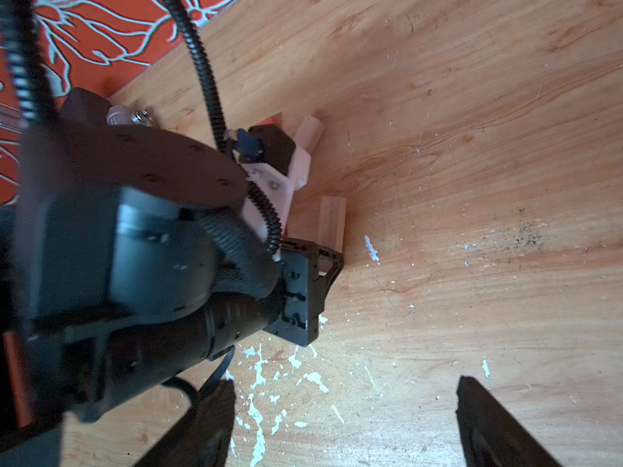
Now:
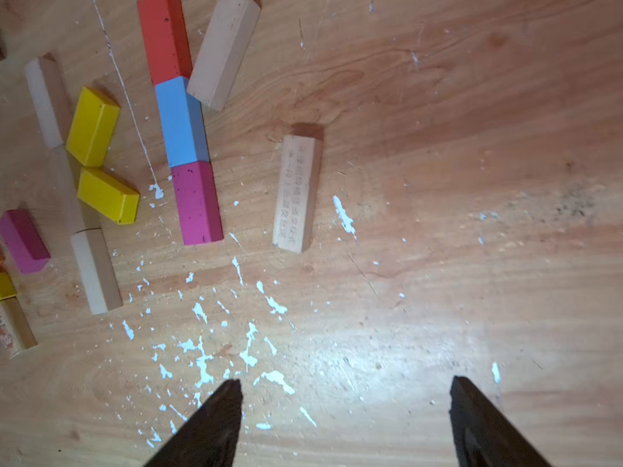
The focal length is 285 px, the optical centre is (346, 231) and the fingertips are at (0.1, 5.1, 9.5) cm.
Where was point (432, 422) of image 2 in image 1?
[438, 416]
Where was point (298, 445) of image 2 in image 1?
[327, 443]
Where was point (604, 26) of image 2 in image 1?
[531, 129]
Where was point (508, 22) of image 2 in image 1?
[473, 129]
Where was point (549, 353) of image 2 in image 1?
[525, 351]
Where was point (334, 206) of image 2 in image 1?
[365, 242]
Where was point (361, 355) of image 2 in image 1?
[381, 356]
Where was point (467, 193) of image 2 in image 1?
[455, 231]
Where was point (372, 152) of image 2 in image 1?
[391, 206]
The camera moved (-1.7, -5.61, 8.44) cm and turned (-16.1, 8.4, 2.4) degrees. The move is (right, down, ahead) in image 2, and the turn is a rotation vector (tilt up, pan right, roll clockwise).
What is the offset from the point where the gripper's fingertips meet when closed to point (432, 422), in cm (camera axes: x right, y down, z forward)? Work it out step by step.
In image 1: (438, 416)
Lens distortion: small
Corrected for the turn = (438, 416) rotated by (16.1, -8.4, -2.4) degrees = (390, 311)
Disparity in y = 311 - 422 = -111 px
Pixels from centre = 311 - 231 = 80 px
Depth = (focal length * move down - pixels from centre * move ahead) / disparity = (285 * (-5.61) - 80 * 8.44) / (-111) = (-1598.85 - 675.2) / (-111) = -2274.05 / (-111) = 20.5 cm
Right of the camera ≈ 6.1 cm
Down from the camera ≈ 12.8 cm
From the fingertips = (right, down, depth) - fingertips = (6.1, 12.8, 20.5) - (0.1, 5.1, 9.5) = (6.0, 7.7, 11.0) cm
Between the fingers? no
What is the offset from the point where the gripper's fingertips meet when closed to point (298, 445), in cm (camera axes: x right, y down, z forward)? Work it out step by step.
In image 1: (327, 443)
Lens distortion: small
Corrected for the turn = (327, 443) rotated by (16.1, -8.4, -2.4) degrees = (296, 341)
Disparity in y = 341 - 445 = -104 px
Pixels from centre = 341 - 231 = 110 px
Depth = (focal length * move down - pixels from centre * move ahead) / disparity = (285 * (-5.61) - 110 * 8.44) / (-104) = (-1598.85 - 928.4) / (-104) = -2527.25 / (-104) = 24.3 cm
Right of the camera ≈ -4.1 cm
Down from the camera ≈ 17.0 cm
From the fingertips = (right, down, depth) - fingertips = (-4.1, 17.0, 24.3) - (0.1, 5.1, 9.5) = (-4.2, 11.9, 14.8) cm
Between the fingers? no
